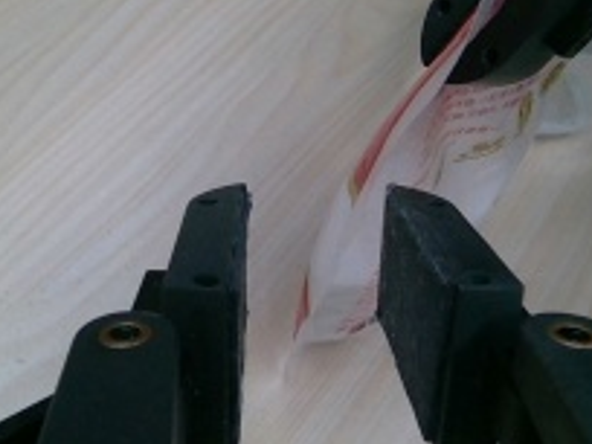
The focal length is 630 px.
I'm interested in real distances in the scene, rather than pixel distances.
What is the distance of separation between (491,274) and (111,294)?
0.718 ft

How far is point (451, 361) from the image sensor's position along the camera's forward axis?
8.1 cm

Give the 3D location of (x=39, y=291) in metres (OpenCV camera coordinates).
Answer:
(-0.111, 0.030, 0.268)

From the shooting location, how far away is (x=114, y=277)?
27.6 centimetres

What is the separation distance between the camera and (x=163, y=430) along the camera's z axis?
0.059 meters

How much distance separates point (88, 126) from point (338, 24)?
0.156 metres

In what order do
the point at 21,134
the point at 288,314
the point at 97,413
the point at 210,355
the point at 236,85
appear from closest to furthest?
1. the point at 97,413
2. the point at 210,355
3. the point at 288,314
4. the point at 21,134
5. the point at 236,85

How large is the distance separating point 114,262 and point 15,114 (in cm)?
9.7

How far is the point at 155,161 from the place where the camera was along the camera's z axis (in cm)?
30.9

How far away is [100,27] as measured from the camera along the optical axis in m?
0.346

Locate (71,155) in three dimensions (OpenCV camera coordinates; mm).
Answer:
(-110, -32, 304)

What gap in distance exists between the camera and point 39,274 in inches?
10.71

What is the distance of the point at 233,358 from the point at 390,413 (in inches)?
7.82

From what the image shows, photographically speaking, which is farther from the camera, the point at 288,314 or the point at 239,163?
the point at 239,163

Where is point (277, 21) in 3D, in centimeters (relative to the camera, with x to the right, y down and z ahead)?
(-1.1, -11.5, 36.6)

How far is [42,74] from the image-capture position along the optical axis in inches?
12.78

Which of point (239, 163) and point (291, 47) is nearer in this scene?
point (239, 163)

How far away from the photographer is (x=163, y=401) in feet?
0.207

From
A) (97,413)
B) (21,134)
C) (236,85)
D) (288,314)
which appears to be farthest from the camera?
(236,85)

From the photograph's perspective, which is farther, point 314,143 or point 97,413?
point 314,143

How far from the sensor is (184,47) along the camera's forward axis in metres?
0.347

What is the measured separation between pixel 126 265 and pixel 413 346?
20.9 centimetres
